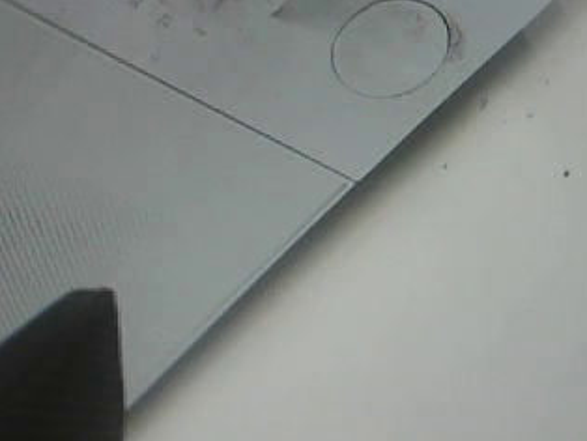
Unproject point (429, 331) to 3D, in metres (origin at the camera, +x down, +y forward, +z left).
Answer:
(0.033, 0.283, -0.041)

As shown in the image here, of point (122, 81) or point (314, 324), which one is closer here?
point (122, 81)

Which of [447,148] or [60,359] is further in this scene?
[447,148]

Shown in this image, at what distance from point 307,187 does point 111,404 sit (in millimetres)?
187

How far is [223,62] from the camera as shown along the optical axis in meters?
0.262

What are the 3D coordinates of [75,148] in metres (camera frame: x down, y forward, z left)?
(-0.021, 0.278, 0.062)

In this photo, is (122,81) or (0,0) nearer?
(0,0)

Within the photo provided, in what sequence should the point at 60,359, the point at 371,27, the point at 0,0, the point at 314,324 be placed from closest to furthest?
the point at 60,359 < the point at 0,0 < the point at 371,27 < the point at 314,324

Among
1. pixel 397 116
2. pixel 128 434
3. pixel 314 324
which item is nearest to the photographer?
pixel 397 116

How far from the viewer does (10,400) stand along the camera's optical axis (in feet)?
0.306

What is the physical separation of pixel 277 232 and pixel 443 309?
0.066 m

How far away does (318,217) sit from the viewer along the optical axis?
12.33 inches

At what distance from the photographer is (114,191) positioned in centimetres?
29.2

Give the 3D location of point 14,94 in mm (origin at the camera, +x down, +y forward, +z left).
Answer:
(-35, 260, 75)

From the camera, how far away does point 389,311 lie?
0.299m

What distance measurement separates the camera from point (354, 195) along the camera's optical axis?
0.335 meters

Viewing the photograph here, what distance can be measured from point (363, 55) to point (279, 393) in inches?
4.97

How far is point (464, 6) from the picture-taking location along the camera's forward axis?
26.0 cm

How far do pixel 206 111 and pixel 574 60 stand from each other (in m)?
0.111

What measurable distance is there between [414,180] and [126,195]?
3.67 inches

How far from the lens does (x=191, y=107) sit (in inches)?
10.70

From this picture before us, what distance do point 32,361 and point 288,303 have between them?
0.246m

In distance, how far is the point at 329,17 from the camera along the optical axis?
0.837 feet
